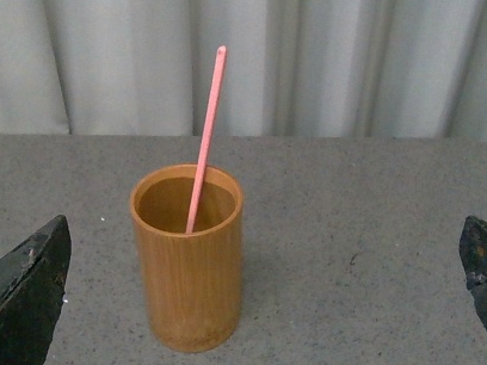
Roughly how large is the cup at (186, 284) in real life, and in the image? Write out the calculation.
Real size ≈ 14.7 cm
Endpoints: (186, 165), (186, 351)
Size in pixels = 351 − 165 = 186 px
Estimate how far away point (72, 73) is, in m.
0.64
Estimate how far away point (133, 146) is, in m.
0.63
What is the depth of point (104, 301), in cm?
42.1
